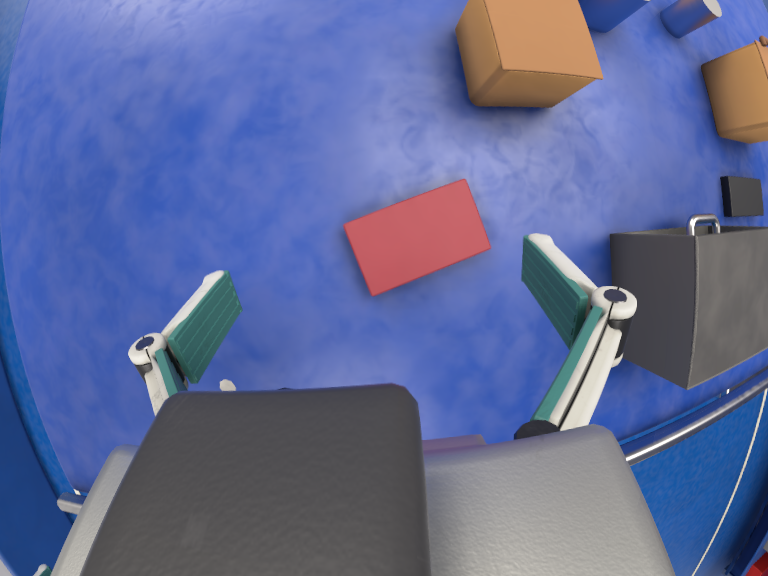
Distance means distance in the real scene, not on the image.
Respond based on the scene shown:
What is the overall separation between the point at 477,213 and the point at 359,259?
115 mm

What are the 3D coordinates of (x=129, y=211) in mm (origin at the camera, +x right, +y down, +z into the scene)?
(-271, -81, 314)

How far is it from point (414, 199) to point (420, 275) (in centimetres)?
6.8

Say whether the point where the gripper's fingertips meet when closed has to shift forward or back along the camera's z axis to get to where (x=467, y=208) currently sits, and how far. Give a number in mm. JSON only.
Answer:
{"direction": "forward", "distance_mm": 145}

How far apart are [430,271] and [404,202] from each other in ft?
0.22

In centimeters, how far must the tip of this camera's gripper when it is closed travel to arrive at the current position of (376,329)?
18.0

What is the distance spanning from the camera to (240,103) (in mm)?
308

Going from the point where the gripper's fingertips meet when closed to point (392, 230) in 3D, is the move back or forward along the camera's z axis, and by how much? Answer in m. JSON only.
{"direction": "forward", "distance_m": 0.144}

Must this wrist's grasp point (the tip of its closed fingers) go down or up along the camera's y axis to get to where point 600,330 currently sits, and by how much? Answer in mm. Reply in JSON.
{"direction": "down", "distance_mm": 20}

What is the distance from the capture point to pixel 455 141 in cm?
32.6

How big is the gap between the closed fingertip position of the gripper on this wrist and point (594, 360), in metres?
0.11

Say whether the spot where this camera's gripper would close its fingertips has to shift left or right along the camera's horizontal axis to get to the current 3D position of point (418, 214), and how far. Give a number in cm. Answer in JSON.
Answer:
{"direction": "right", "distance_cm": 3.5}

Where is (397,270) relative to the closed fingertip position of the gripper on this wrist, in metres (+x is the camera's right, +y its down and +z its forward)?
(0.017, -0.009, 0.149)

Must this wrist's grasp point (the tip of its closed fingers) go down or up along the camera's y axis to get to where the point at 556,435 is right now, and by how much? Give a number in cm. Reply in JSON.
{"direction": "down", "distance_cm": 3.0}

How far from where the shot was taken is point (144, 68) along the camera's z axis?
0.957ft

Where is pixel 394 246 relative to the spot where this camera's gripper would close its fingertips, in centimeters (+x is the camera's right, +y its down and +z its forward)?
(1.4, -3.0, 14.6)

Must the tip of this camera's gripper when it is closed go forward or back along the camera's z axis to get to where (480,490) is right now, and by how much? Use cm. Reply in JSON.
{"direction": "back", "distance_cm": 12.9}

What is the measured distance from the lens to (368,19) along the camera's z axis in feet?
0.99

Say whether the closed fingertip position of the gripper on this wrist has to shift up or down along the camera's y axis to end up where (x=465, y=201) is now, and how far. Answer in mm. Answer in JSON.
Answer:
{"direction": "up", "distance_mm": 71}

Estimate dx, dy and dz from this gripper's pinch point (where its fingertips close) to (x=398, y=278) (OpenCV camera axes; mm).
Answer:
(18, -1, 150)
